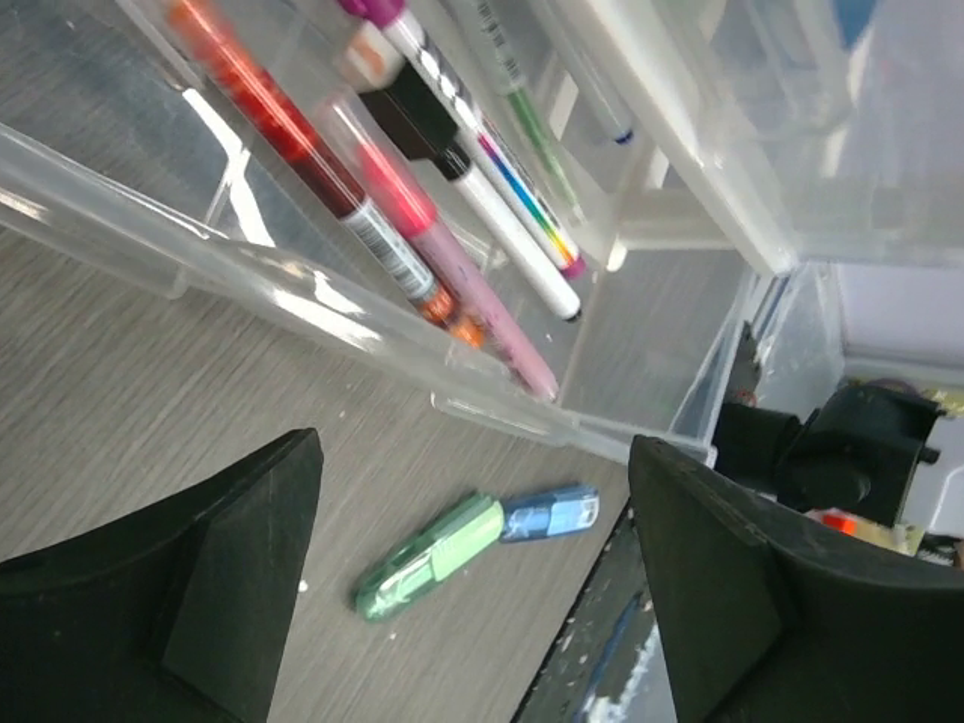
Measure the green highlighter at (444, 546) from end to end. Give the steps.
True size ≈ 8.4 cm
Edge pixels: (359, 611), (500, 505)
Size in pixels = √((500 − 359)² + (611 − 505)²) = 176 px
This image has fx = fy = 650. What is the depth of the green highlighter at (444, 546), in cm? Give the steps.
Distance = focal length × true size ÷ size in pixels = 650 × 8.4 ÷ 176 = 31.0 cm
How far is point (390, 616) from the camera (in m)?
0.295
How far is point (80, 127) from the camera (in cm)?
18.2
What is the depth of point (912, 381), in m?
0.726
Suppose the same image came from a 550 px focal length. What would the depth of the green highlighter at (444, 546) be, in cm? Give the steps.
Distance = focal length × true size ÷ size in pixels = 550 × 8.4 ÷ 176 = 26.2 cm
